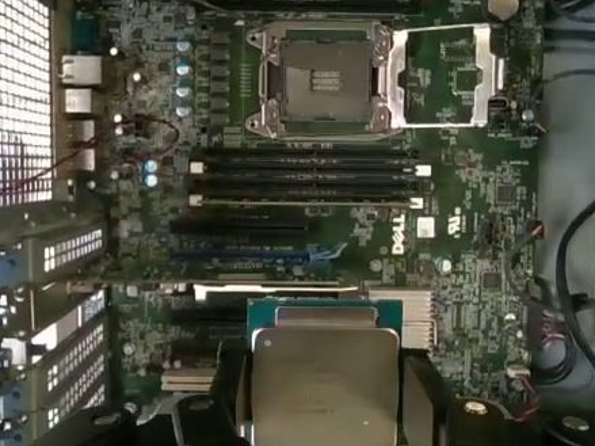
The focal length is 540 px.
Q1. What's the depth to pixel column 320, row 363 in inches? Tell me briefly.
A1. Maybe 6 in.

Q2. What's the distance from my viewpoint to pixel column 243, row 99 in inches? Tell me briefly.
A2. I'd estimate 14 in.

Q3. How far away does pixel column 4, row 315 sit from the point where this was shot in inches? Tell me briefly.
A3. Around 10 in.

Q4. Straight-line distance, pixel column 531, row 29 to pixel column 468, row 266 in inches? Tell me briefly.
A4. It comes to 6 in.

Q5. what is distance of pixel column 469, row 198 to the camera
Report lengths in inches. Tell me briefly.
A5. 14 in from the camera.

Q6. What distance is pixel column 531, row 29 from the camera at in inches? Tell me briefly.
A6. About 14 in.

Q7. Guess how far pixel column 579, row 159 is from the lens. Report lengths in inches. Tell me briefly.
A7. About 15 in.

